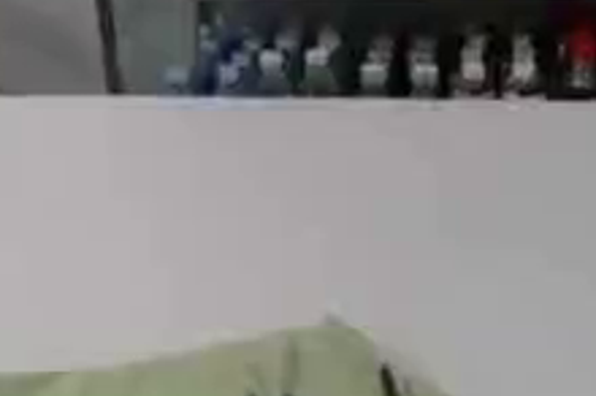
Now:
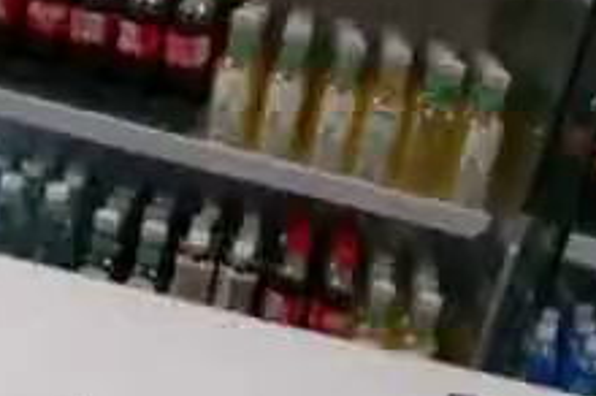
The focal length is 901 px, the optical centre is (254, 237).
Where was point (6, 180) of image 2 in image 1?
[264, 60]
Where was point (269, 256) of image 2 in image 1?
[551, 71]
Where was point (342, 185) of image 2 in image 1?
out of view
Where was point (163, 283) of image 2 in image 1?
hidden
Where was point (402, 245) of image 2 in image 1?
out of view
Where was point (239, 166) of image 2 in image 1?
out of view
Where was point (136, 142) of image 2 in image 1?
out of view
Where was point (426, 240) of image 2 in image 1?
out of view
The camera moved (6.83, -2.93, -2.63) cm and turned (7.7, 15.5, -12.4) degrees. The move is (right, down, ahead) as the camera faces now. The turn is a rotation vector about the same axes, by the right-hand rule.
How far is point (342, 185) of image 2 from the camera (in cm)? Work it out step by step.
In image 1: out of view, so can't triangulate
Depth by eye ≈ 128.9 cm
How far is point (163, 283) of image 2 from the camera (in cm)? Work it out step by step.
In image 1: hidden, so can't triangulate
Depth by eye ≈ 140.5 cm
